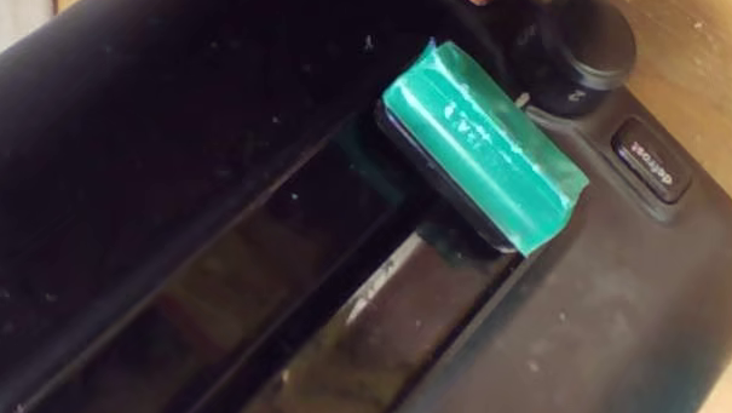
### the toaster at pixel [150, 109] or the round knob at pixel [580, 49] nearer to camera
1) the round knob 2) the toaster
2)

### what's the real distance the teal lever at pixel [483, 148] to the defrost button at pixel [650, 161]
1) 0.07m 2) 0.05m
1)

### Which is the far one, the defrost button at pixel [650, 161] or the spot at pixel [130, 52]?
1) the defrost button at pixel [650, 161] 2) the spot at pixel [130, 52]
1)

### How distant is the toaster at pixel [150, 109] from the round knob at pixel [580, 49]?
1) 0.05m 2) 0.18m 3) 0.08m 4) 0.12m
4)

### What's the camera depth reading for the teal lever at pixel [483, 148]?
1) 0.22m 2) 0.10m 3) 0.97m 4) 0.46m
1)

### depth of the spot at pixel [194, 360]
1) 0.52m 2) 0.20m 3) 0.32m 4) 0.12m
2)

### The spot at pixel [674, 280] and the spot at pixel [309, 75]: distance?
1) 0.12m 2) 0.05m 3) 0.07m 4) 0.03m
1)

